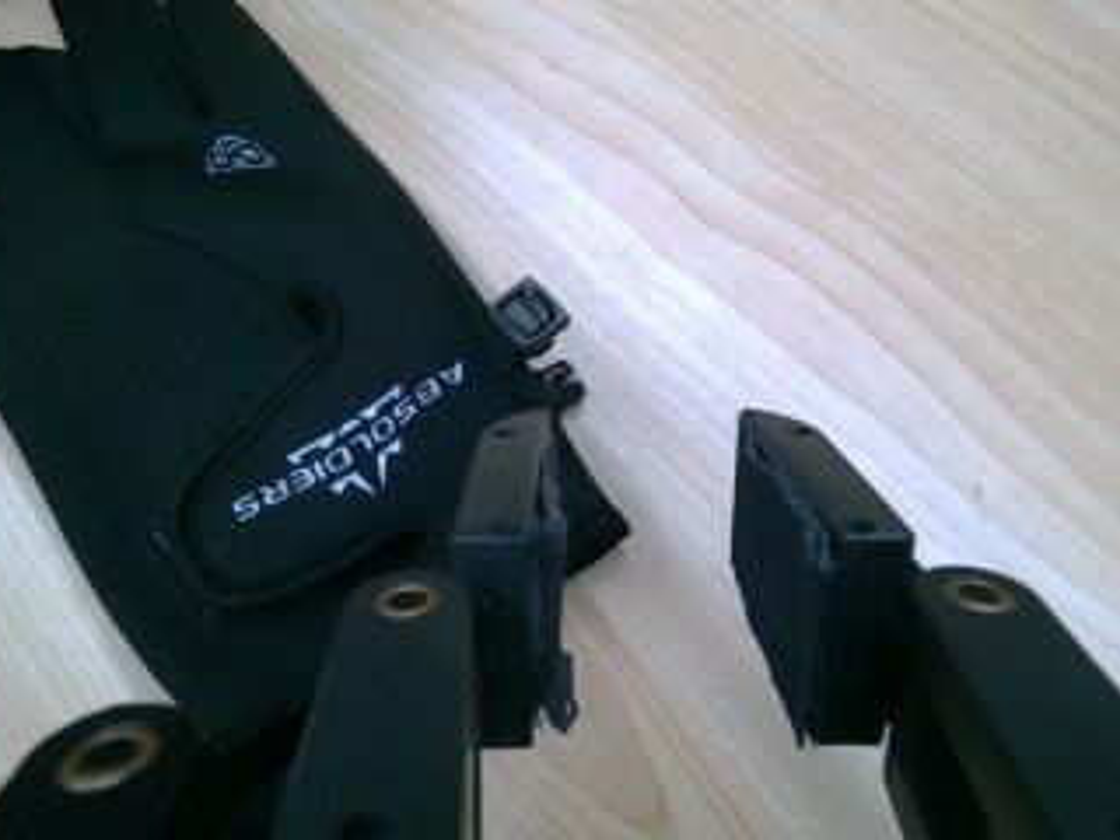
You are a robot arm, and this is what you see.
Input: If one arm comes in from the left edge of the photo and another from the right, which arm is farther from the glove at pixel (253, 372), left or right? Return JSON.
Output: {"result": "right"}
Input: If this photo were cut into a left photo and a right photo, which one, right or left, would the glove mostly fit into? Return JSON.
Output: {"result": "left"}
